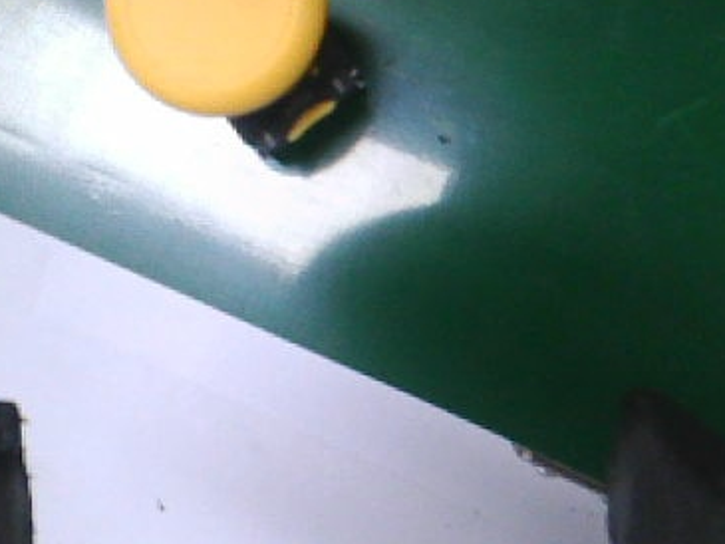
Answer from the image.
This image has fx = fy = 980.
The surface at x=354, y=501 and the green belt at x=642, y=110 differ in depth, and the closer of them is the green belt at x=642, y=110.
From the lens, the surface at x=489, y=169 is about 23.3 cm away.
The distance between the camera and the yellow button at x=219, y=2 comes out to 15.7 cm.
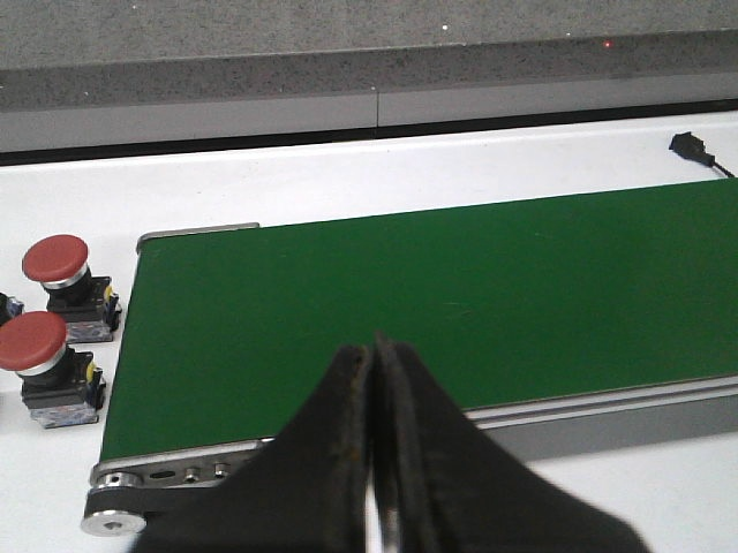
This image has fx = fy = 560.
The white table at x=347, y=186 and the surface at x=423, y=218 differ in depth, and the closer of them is the surface at x=423, y=218.
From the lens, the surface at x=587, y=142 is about 55.7 cm away.
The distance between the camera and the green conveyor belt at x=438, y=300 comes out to 33.5 cm.
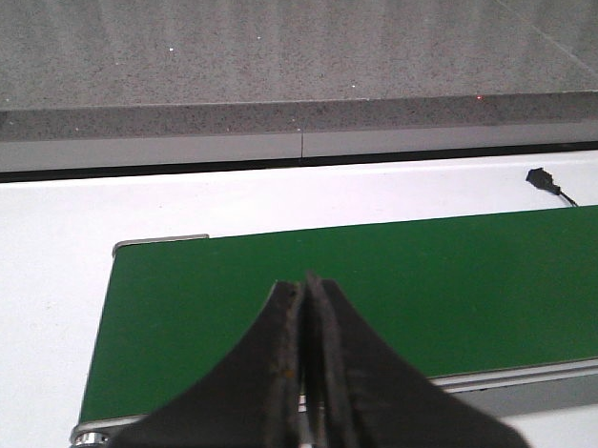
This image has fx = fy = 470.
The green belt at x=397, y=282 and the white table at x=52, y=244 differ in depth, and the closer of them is the green belt.
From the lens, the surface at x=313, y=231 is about 41.5 cm away.
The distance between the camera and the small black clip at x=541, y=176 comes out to 57.1 cm.
